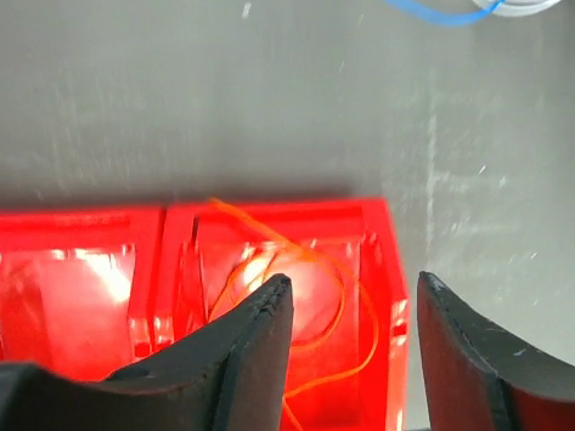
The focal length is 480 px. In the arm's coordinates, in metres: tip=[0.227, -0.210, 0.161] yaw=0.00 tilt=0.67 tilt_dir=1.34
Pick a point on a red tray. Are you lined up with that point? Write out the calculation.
Red tray: at (45, 287)
Spot straight below the gripper: (318, 215)
Gap right in the image ≈ -0.159 m
Gap up in the image ≈ -0.044 m
Image right, in the arm's axes = (cos(yaw), sin(yaw)) = (cos(0.00), sin(0.00)) = (1.000, 0.000)
Image up, in the arm's axes = (-sin(yaw), cos(yaw)) = (0.000, 1.000)
Move = gap right × image right + gap up × image up = -0.159 × (1.000, 0.000) + (-0.044) × (0.000, 1.000) = (-0.159, -0.044) m
Goal = tip + move = (0.227, -0.210) + (-0.159, -0.044) = (0.068, -0.254) m
Distance to move = √((-0.159)² + (-0.044)²) = 0.165 m
Lined up (within 0.02 m)? 0.165 ≥ 0.02, so no
